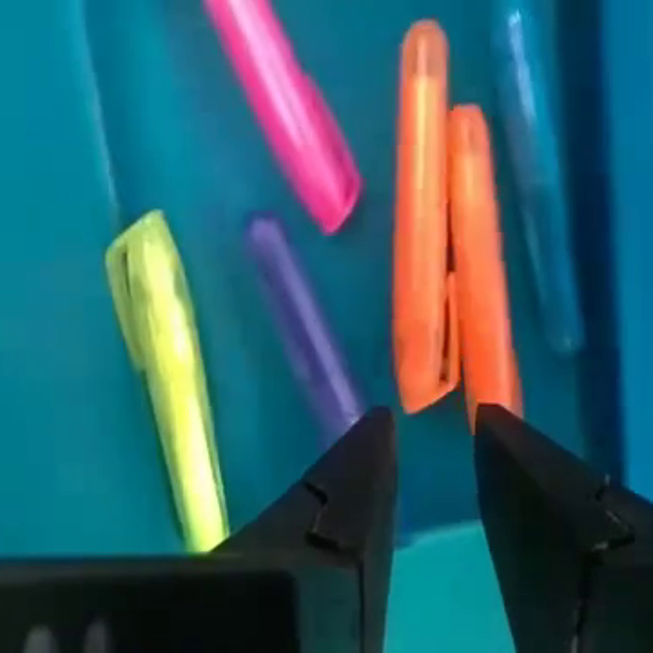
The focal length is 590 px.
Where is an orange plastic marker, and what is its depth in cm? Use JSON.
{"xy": [423, 274], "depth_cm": 13.1}
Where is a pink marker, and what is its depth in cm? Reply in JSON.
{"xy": [307, 142], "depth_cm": 12.8}
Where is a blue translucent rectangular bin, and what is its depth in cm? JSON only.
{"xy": [57, 116], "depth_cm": 11.4}
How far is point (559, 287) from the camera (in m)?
0.144
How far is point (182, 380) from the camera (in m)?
0.127
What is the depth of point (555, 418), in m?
0.153
